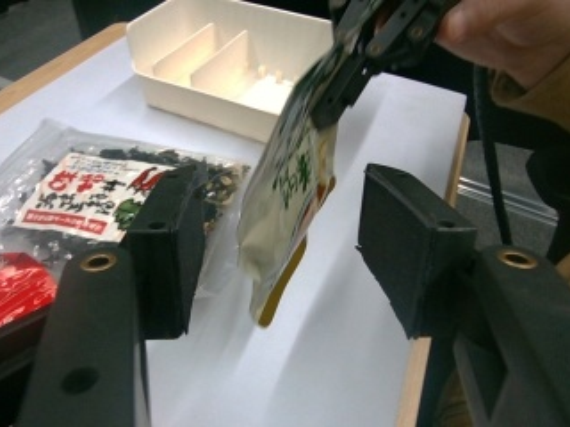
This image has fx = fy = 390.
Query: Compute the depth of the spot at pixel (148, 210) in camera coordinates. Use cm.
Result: roughly 8.5cm
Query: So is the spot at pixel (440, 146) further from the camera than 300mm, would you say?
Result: yes
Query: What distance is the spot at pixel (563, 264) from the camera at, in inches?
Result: roughly 13.8in
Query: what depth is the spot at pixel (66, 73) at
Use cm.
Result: roughly 50.8cm
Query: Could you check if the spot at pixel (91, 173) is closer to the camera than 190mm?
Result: no
